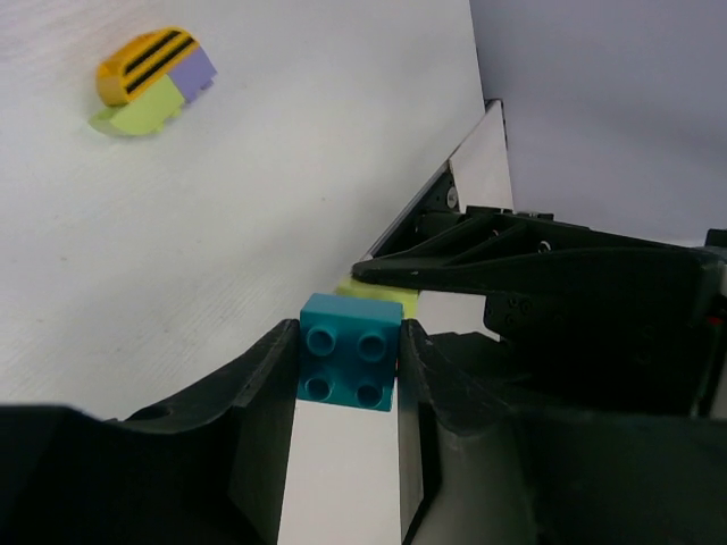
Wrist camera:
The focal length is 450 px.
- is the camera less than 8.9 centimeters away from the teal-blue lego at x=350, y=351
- no
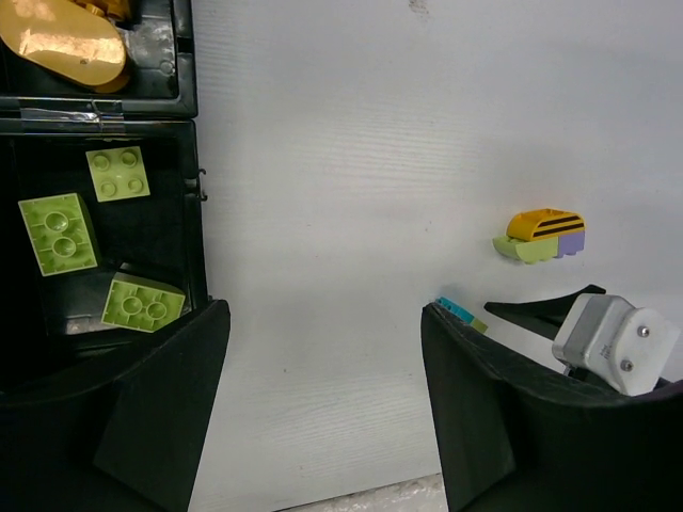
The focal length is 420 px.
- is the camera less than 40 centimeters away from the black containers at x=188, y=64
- yes
